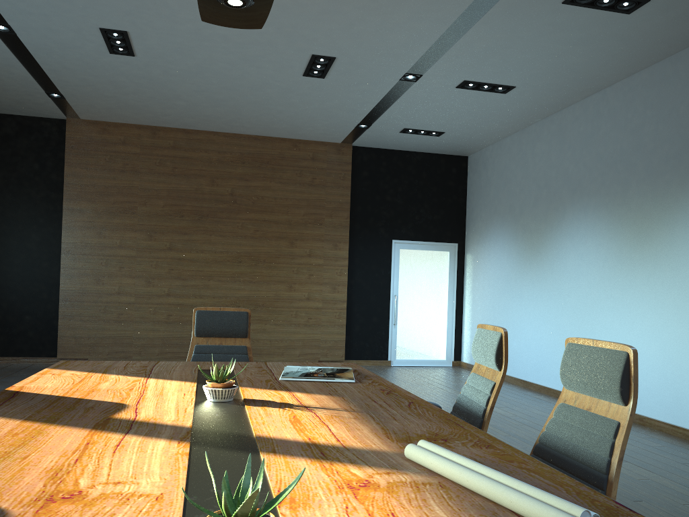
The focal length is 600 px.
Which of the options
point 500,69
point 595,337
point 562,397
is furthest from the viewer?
point 595,337

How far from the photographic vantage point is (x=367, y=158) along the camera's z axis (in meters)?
10.1

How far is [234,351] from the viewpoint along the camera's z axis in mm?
4113

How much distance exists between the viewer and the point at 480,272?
9901 millimetres

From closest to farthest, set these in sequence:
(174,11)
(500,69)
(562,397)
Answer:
(562,397)
(174,11)
(500,69)

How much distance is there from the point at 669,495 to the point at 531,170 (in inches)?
214

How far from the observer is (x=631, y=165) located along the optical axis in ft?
21.1

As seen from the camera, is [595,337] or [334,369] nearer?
[334,369]

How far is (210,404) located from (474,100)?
20.4ft

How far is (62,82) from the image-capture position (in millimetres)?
7367

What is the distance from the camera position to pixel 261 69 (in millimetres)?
6696

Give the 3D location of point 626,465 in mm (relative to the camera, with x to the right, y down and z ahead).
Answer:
(2176, 1383, 4596)

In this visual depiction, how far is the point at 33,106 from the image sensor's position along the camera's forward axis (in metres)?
8.44

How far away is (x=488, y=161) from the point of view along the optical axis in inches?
384

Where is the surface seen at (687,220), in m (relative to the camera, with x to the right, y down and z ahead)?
(3.25, -0.62, 5.64)

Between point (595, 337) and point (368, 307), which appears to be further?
point (368, 307)

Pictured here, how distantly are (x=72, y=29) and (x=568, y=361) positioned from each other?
18.7ft

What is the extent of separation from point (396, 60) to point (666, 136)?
283 centimetres

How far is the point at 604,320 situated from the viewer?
6.76 meters

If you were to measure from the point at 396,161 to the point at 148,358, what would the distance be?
521 centimetres

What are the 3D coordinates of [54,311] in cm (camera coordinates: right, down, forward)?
(-439, 38, 901)

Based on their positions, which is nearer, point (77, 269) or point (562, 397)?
point (562, 397)

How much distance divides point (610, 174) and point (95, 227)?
7.19 meters
